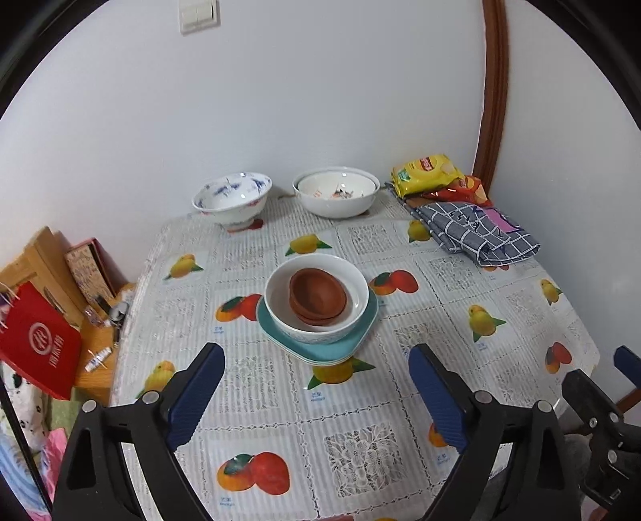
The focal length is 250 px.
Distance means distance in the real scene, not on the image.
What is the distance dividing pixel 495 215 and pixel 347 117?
43.7 cm

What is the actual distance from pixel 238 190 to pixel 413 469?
2.072 feet

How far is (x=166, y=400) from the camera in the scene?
0.067m

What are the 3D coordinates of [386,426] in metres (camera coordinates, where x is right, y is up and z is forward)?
(0.079, -0.166, 0.236)

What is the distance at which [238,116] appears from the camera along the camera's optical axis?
0.460 m

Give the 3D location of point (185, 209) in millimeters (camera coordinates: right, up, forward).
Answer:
(-354, 186, 578)

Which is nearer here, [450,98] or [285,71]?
[285,71]

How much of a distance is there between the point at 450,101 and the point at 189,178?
74.9 centimetres

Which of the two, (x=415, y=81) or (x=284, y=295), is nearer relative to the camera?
(x=284, y=295)

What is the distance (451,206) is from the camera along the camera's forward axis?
0.483 m

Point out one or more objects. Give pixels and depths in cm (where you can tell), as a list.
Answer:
- red paper bag [40, 345]
- red snack bag [465, 188]: 52.7 cm
- yellow snack bag [426, 173]: 53.0 cm
- blue-patterned bowl [232, 198]: 55.7 cm
- folded grey checked cloth [476, 232]
- brown bowls [318, 295]: 30.4 cm

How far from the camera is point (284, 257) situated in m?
0.434

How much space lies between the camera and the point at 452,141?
0.585 m

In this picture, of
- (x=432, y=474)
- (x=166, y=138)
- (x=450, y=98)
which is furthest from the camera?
(x=450, y=98)

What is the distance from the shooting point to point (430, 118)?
0.531 meters

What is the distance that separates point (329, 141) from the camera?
21.60 inches

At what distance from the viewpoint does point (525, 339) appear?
28.9 centimetres

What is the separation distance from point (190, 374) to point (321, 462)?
0.211 m
